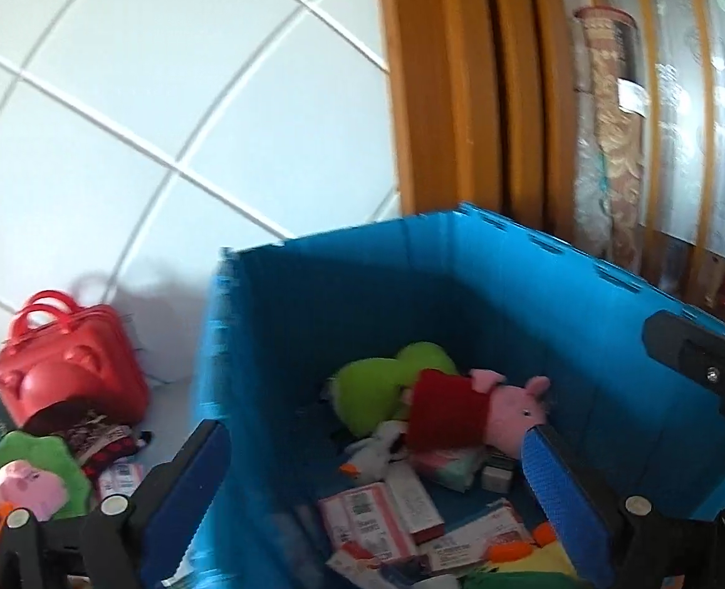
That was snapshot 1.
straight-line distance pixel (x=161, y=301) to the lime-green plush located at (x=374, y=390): 47.6 cm
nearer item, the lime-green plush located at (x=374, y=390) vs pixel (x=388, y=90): The lime-green plush located at (x=374, y=390)
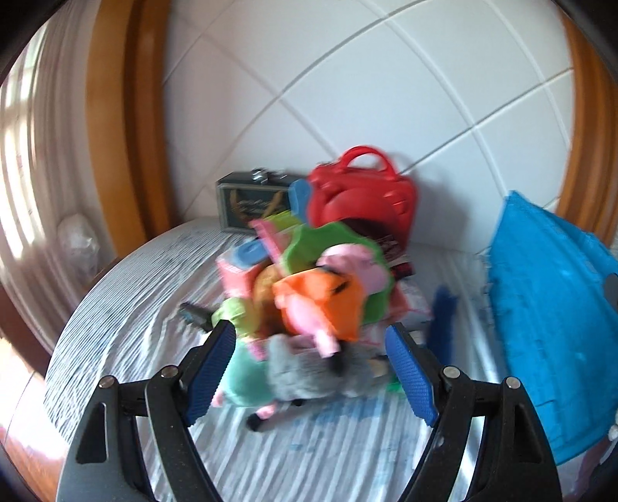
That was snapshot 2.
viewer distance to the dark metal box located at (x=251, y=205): 67.3 cm
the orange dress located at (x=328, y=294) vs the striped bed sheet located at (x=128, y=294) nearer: The orange dress
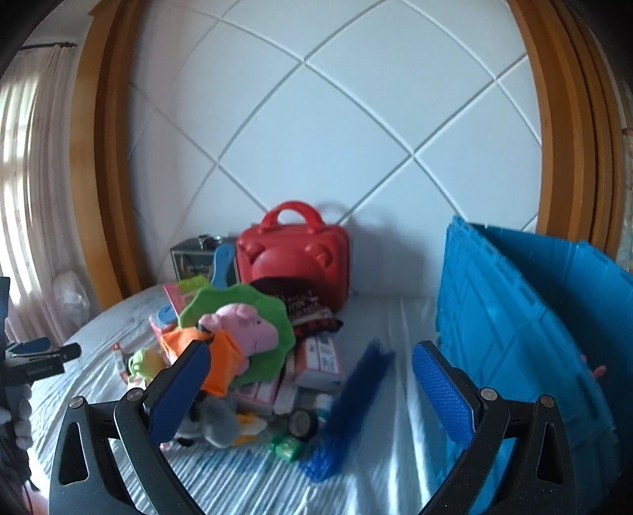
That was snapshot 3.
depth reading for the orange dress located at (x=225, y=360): 33.4 cm
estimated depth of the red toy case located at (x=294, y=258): 58.2 cm
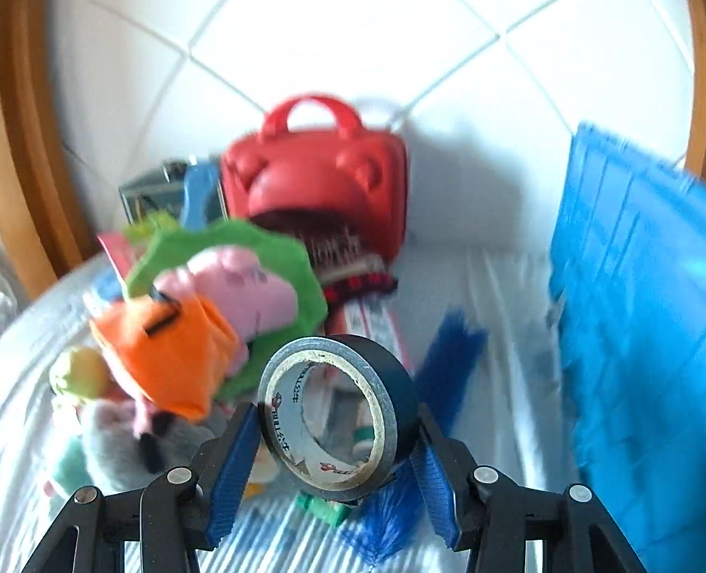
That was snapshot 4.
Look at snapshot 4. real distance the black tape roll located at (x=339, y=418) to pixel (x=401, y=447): 27.5 cm
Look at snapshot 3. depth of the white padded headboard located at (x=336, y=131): 59.5 cm
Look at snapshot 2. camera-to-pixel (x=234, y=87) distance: 57.4 cm
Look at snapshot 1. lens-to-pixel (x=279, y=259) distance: 56.4 cm
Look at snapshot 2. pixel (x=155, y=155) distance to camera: 63.3 cm
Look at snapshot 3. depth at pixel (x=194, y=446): 30.0 cm
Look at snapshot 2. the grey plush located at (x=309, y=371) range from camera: 26.6 cm
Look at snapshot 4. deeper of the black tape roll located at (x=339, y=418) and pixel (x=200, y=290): The black tape roll located at (x=339, y=418)
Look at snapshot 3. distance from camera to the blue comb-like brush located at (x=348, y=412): 36.5 cm
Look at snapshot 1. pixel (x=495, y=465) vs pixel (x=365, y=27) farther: Pixel (x=365, y=27)
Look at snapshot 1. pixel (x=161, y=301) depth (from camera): 70.7 cm
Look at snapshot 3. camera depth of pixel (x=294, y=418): 34.9 cm
